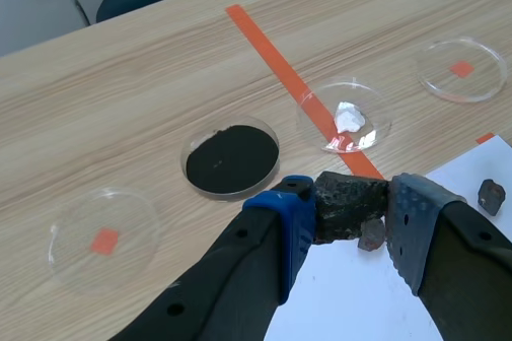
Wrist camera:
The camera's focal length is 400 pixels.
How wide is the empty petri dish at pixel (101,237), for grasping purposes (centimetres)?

About 9.1 centimeters

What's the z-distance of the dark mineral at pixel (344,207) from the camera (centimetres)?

About 14.5 centimeters

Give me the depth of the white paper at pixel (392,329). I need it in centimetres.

About 28.4 centimeters

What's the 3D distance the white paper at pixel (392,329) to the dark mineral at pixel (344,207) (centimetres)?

About 17.2 centimeters

